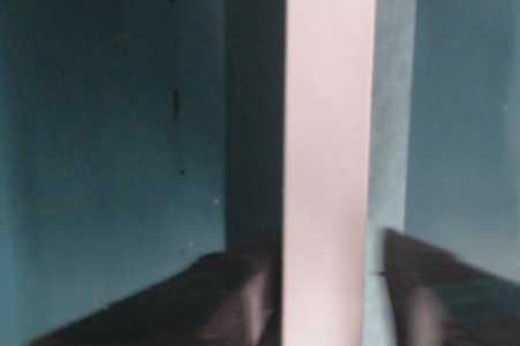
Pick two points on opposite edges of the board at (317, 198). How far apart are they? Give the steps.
Real size ≈ 1.5 cm
Edge pixels: (284, 197), (367, 200)
Apparent size = sqrt((367 - 284)^2 + (200 - 197)^2) = 83 px
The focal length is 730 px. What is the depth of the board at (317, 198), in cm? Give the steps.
Distance from the camera = focal length * real size / apparent size = 730 * 1.5 / 83 = 13.2 cm
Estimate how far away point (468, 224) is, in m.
0.178
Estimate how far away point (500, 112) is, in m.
0.172
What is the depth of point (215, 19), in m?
0.165
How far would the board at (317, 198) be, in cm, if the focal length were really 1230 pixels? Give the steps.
Distance from the camera = focal length * real size / apparent size = 1230 * 1.5 / 83 = 22.2 cm
